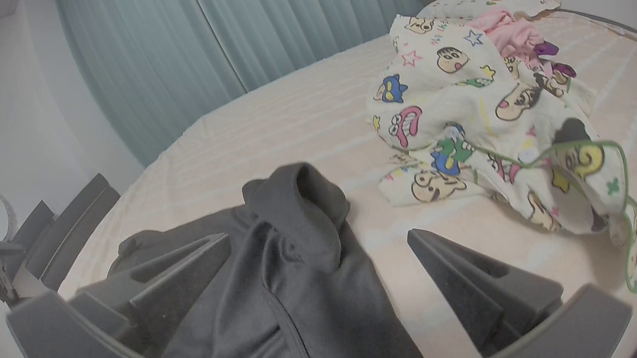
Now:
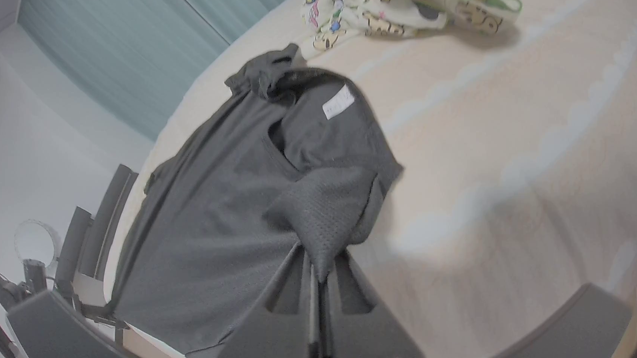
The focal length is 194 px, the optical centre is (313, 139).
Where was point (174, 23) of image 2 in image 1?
[196, 51]
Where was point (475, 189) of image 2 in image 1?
out of view
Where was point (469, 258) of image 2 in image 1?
out of view
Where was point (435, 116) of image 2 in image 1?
out of view
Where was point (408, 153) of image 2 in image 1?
out of view
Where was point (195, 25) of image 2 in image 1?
[216, 60]
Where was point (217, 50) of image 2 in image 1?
[231, 92]
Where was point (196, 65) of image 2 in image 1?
[205, 101]
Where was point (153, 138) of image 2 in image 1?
[141, 158]
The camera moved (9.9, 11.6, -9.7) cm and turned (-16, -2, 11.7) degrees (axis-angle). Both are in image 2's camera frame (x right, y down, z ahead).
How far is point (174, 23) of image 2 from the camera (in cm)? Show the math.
Match in image 1: (196, 51)
Lens distortion: too large to triangulate
Estimated depth ≈ 122.5 cm
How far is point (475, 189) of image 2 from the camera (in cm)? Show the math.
Match in image 1: out of view, so can't triangulate
Estimated depth ≈ 8.1 cm
